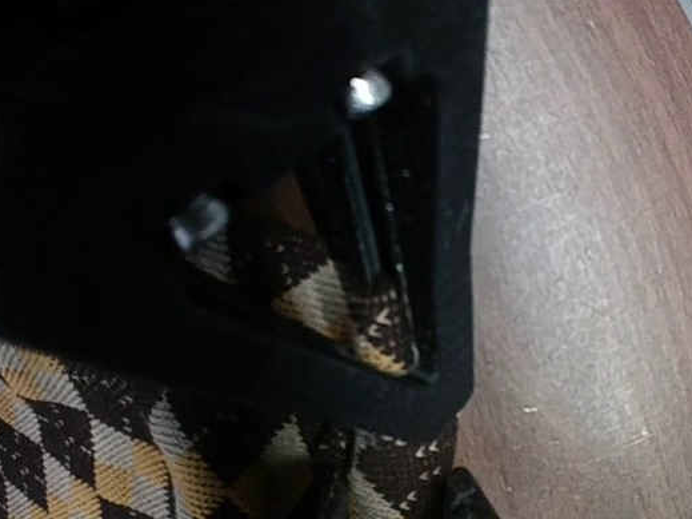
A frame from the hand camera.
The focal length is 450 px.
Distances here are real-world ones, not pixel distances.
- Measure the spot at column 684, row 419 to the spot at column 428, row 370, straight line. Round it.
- 8cm
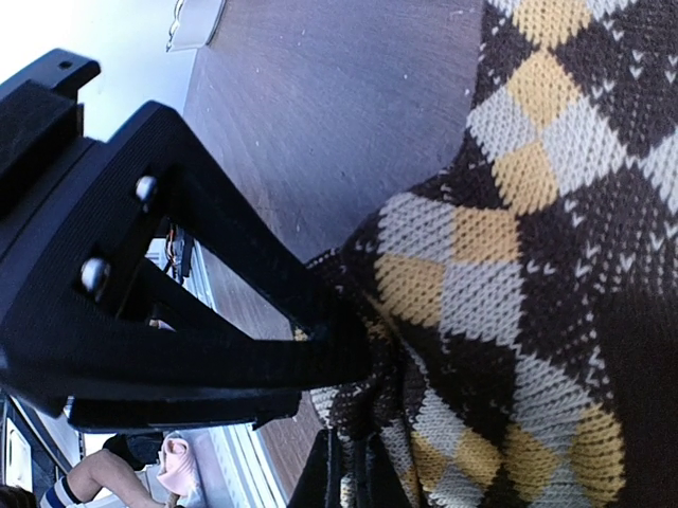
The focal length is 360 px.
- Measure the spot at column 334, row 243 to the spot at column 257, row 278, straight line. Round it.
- 4cm
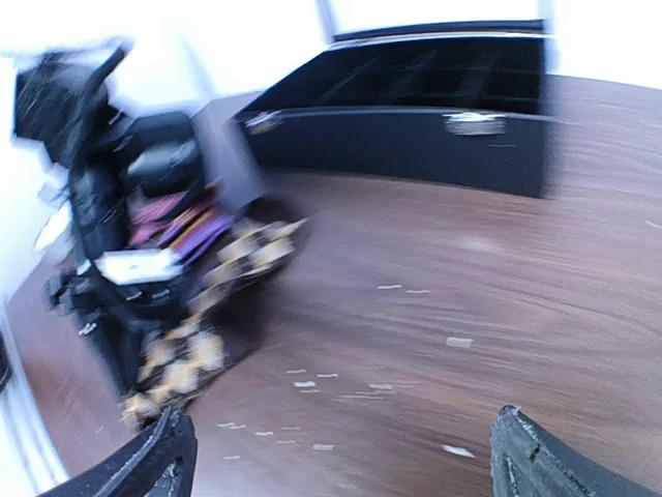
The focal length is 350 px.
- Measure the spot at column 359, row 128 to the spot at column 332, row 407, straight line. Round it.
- 24cm
